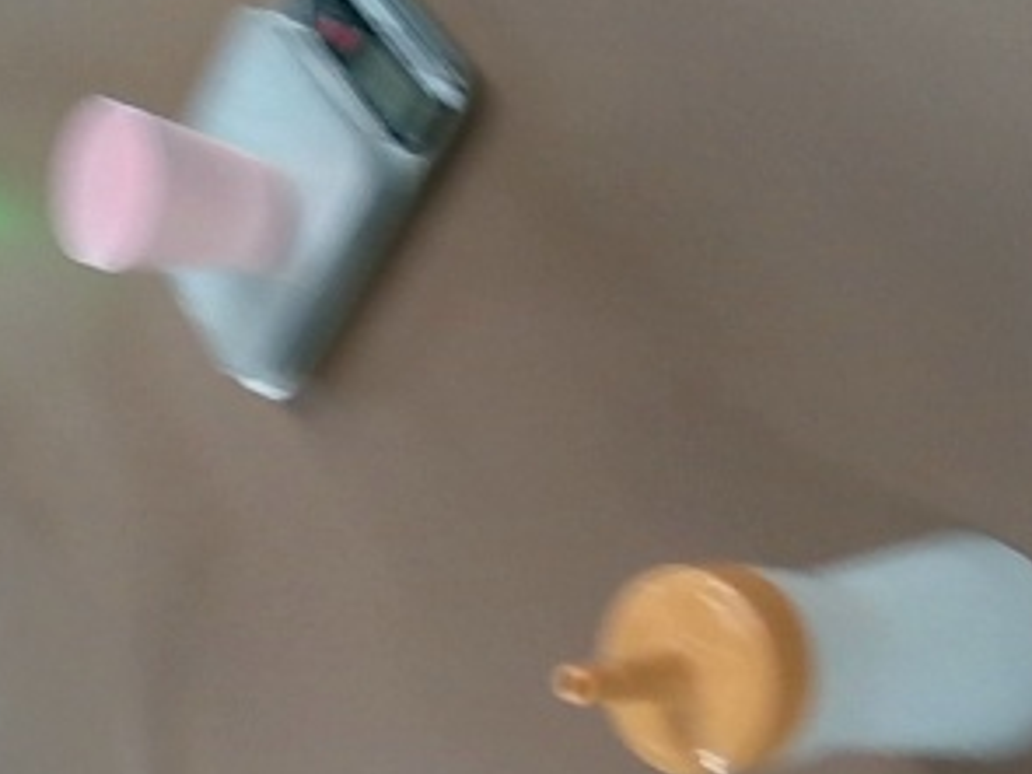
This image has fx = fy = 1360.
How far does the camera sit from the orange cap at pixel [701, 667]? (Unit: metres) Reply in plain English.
In camera coordinates, the orange cap at pixel [701, 667] has a depth of 0.334m.
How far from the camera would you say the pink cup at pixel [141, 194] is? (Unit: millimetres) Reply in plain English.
The estimated depth of the pink cup at pixel [141, 194] from the camera is 609mm.
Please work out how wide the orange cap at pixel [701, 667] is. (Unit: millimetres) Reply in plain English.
The real width of the orange cap at pixel [701, 667] is roughly 57mm.
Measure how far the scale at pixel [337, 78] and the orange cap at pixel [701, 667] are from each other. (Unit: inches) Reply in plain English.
The direct distance between the scale at pixel [337, 78] and the orange cap at pixel [701, 667] works out to 17.0in.
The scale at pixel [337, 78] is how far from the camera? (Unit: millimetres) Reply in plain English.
Relative to the camera, the scale at pixel [337, 78] sits at a depth of 663mm.
